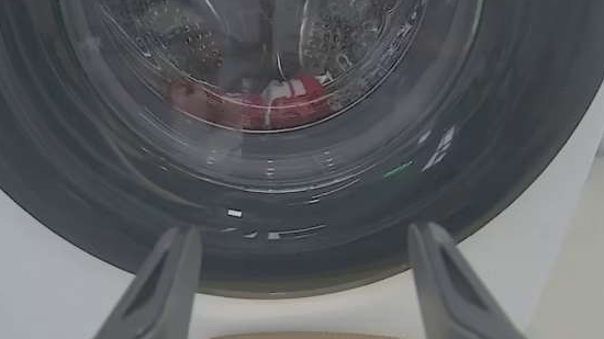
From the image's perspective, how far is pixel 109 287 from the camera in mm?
457

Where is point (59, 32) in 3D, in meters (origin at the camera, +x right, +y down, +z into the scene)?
(-0.166, -0.093, 0.364)

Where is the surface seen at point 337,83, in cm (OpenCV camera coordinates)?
(3.0, -7.1, 46.4)

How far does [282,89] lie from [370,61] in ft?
0.257

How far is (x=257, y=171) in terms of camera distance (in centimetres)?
43.7

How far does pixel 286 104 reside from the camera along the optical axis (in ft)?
1.527

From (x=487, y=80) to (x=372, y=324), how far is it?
10.47 inches

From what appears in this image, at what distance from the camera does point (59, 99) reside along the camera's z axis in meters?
0.362

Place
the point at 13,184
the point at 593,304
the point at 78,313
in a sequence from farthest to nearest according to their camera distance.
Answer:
1. the point at 593,304
2. the point at 78,313
3. the point at 13,184

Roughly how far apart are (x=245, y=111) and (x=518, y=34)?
225 mm

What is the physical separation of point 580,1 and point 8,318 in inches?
20.32

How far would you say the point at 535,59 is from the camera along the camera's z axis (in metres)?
0.370

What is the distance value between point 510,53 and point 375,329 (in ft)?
0.974

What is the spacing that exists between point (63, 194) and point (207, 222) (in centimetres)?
10.3

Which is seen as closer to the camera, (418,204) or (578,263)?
(418,204)

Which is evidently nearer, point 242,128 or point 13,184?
point 13,184

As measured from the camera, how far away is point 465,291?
0.279ft

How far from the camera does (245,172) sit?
43.6 cm

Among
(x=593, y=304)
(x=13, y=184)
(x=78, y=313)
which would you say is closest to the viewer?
(x=13, y=184)

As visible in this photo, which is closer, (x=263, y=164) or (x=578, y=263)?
(x=263, y=164)

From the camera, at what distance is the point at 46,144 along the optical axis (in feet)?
1.176

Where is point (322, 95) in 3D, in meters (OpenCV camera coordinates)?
(0.017, -0.061, 0.463)

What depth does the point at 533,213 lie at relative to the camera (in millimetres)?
481
